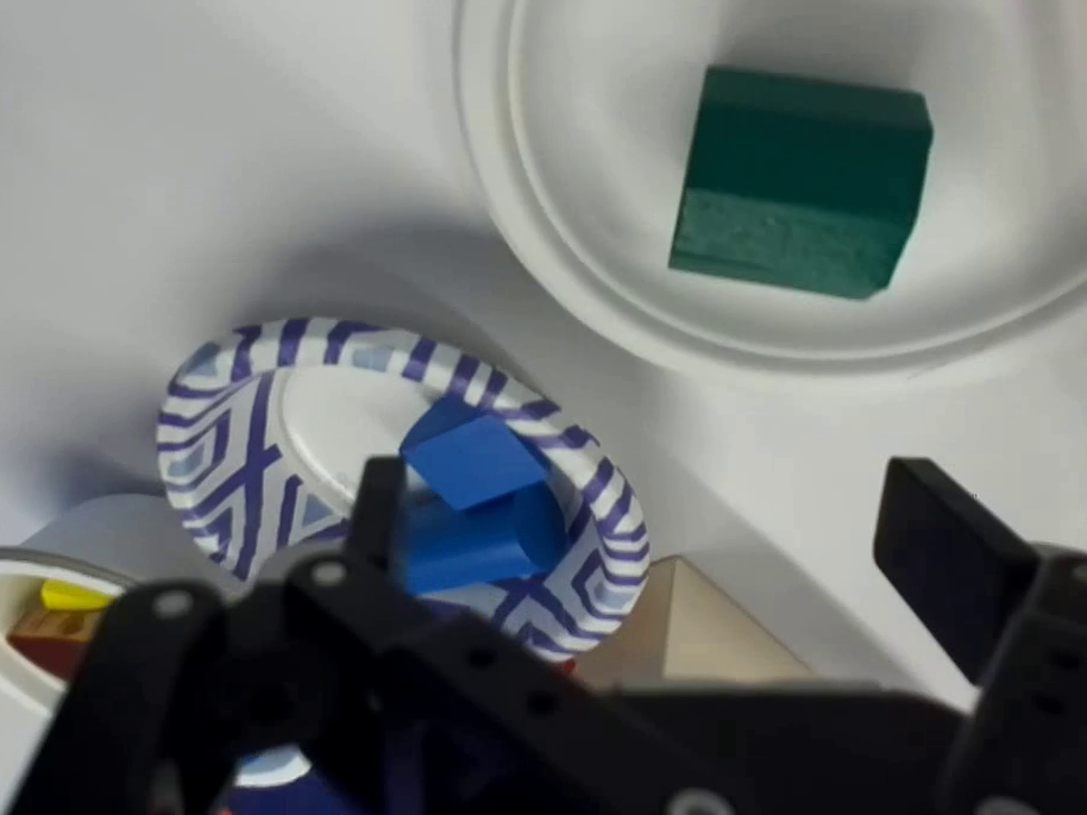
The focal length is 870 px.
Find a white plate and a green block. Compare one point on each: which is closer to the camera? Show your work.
White plate: pixel (583, 162), depth ~ 19.6 cm
Green block: pixel (796, 185), depth ~ 16.2 cm
Compare the depths: 16.2 < 19.6
Closer: green block
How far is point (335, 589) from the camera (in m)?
0.11
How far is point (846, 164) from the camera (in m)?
0.16
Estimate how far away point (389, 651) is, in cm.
9.3
